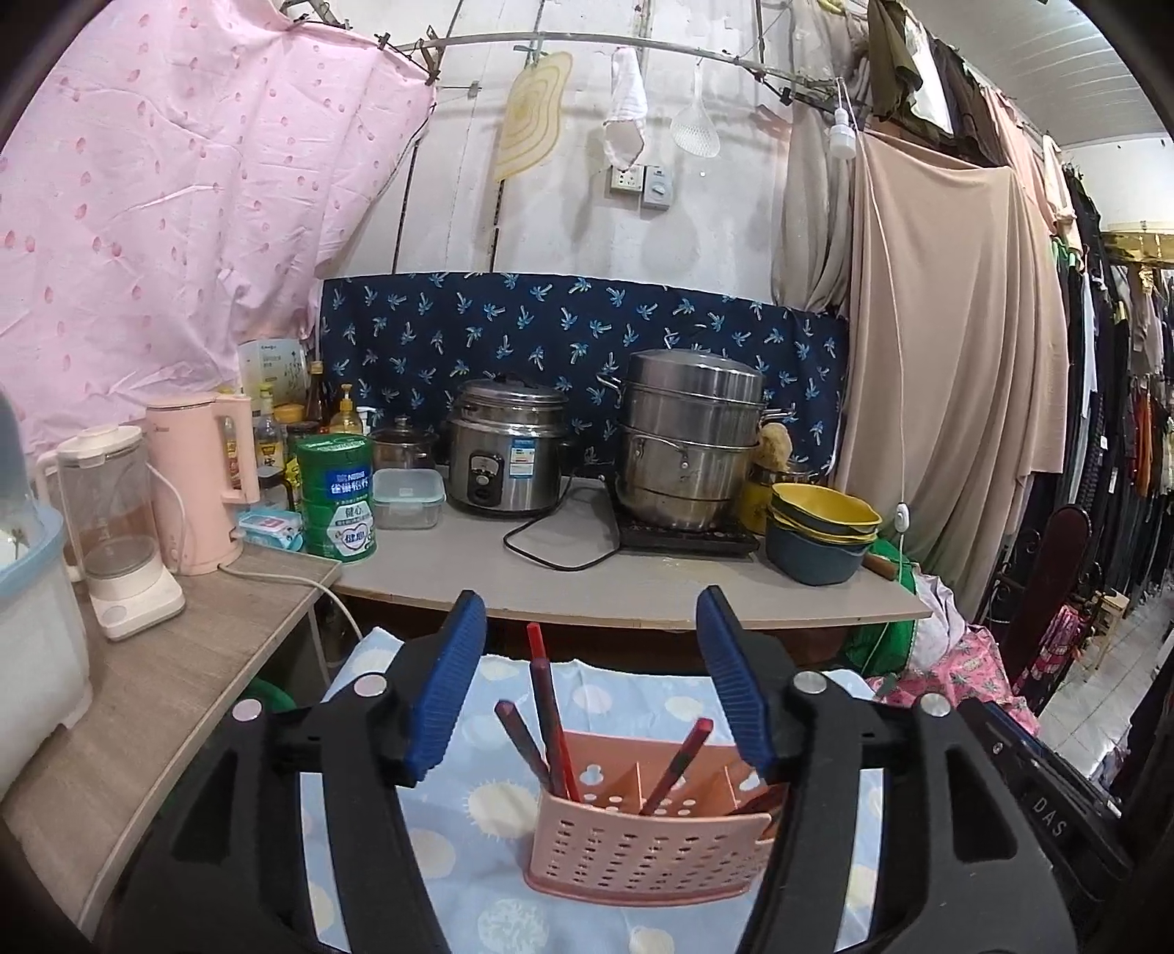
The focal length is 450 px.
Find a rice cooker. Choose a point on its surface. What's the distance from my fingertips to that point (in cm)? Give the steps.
Where the fingertips would meet: at (587, 593), depth ≈ 13.1 cm
Rice cooker: at (507, 456), depth ≈ 85.0 cm
Forward = object depth - fingertip depth = 85.0 - 13.1 = 71.9 cm
Right of the fingertips ≈ -15.4 cm
Down from the fingertips ≈ -7.3 cm
Total distance = sqrt(forward^2 + right^2 + down^2) = sqrt(71.9^2 + (-15.4)^2 + (-7.3)^2) = 73.9 cm
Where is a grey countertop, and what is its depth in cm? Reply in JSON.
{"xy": [632, 588], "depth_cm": 70.3}
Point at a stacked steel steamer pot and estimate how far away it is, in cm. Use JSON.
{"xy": [690, 441], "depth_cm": 77.7}
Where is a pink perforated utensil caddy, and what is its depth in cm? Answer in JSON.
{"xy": [654, 845], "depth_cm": 20.2}
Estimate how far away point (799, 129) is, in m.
0.943
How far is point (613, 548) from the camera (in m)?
0.834
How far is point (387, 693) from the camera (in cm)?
7.1
